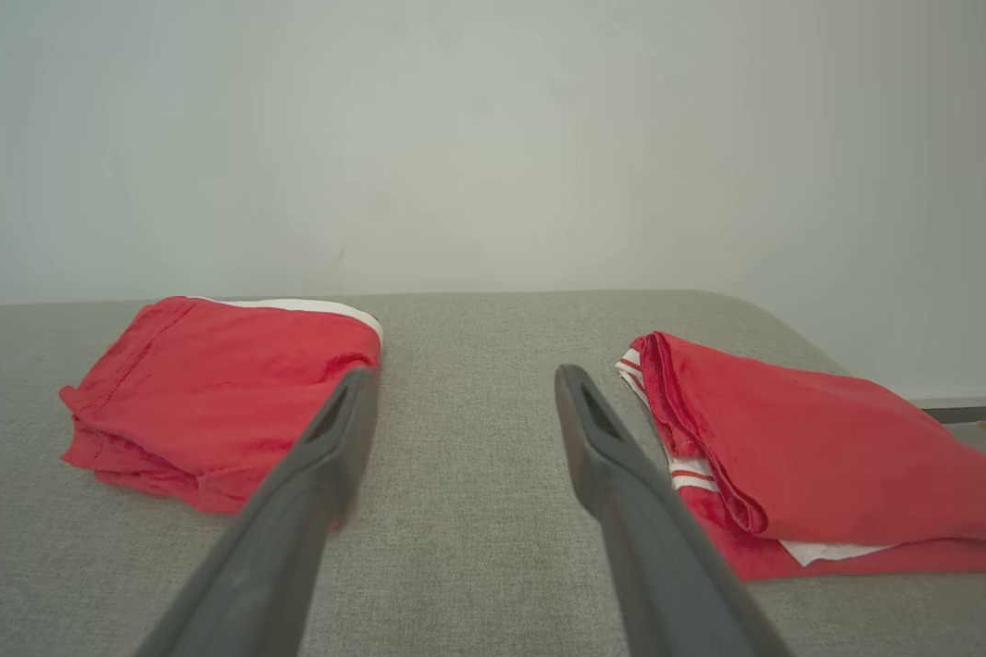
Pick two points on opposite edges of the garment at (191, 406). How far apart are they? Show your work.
True size ≈ 16.0 cm
Endpoints: (116, 484), (295, 299)
Size in the image = √((295 − 116)² + (484 − 299)²) = 257 px
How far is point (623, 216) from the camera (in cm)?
60.9
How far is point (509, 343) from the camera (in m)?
0.38
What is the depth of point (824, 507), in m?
0.21
